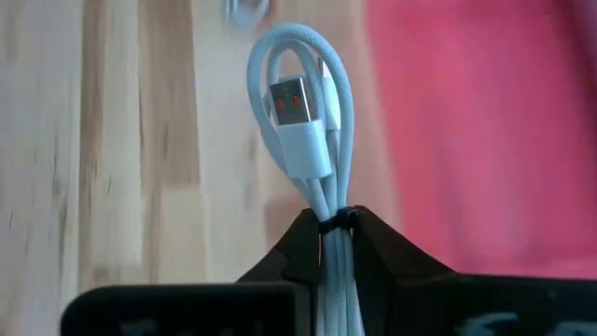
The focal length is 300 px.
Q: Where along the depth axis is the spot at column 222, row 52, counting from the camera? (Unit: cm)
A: About 25.3 cm.
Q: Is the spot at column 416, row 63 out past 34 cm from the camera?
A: No.
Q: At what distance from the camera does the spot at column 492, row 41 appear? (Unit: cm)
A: About 26.9 cm.
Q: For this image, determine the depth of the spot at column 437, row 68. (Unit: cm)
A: About 26.1 cm.
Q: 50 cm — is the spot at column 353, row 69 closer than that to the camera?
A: Yes.
